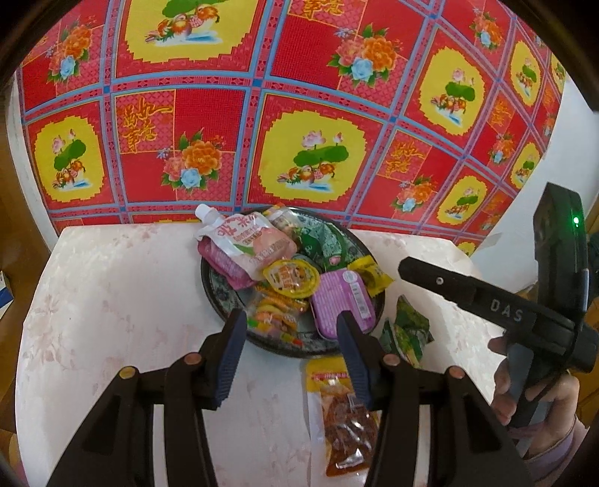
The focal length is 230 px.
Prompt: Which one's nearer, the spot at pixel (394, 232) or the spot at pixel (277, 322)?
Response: The spot at pixel (277, 322).

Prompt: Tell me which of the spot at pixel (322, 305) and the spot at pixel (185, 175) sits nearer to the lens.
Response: The spot at pixel (322, 305).

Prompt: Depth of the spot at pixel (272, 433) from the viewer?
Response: 12.4 centimeters.

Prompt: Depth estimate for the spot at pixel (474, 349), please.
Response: 20.0 centimeters.

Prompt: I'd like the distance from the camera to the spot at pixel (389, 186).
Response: 27.4 centimeters.

